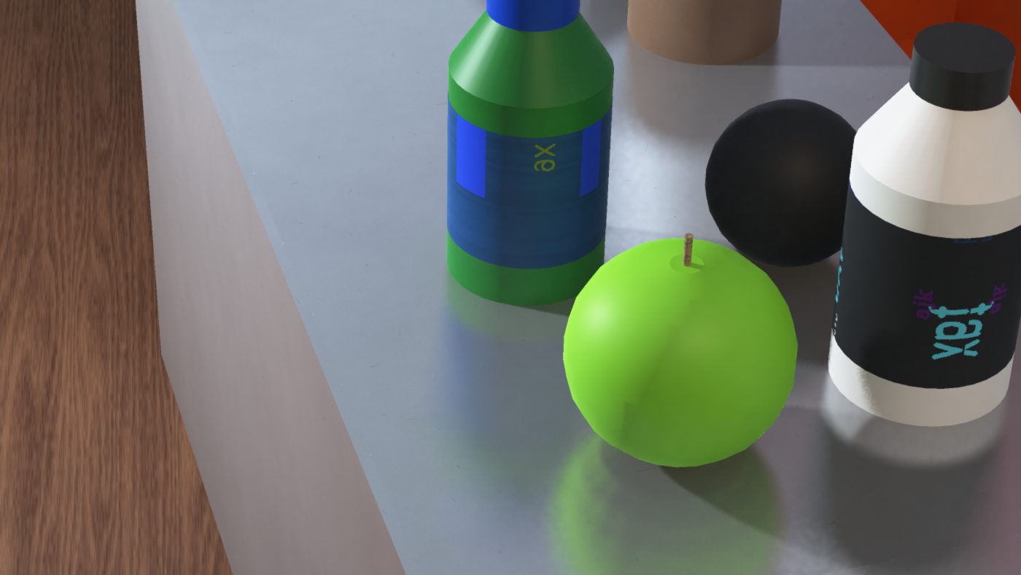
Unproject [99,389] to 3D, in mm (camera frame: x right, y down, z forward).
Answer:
(-196, 49, 1205)

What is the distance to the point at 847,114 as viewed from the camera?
946 millimetres

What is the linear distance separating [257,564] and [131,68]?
19.74 inches

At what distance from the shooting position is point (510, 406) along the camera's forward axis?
797 millimetres

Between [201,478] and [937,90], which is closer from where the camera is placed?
[937,90]

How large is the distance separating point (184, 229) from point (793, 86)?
0.276 meters

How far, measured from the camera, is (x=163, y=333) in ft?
3.956

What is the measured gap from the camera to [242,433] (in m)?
1.005

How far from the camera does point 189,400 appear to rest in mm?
1152

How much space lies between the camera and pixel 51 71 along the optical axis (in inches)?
56.88

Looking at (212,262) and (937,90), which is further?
(212,262)

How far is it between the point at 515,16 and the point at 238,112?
17.9 centimetres

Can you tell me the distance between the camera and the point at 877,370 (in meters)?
0.788

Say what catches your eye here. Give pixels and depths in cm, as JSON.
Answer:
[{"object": "ball", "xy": [782, 182], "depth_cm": 82.7}]

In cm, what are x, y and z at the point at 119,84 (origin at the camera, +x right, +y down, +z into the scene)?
(-22.2, -11.5, 143.5)

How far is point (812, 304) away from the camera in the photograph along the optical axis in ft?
2.776

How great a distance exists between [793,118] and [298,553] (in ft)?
0.795

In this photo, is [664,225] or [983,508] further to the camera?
[664,225]
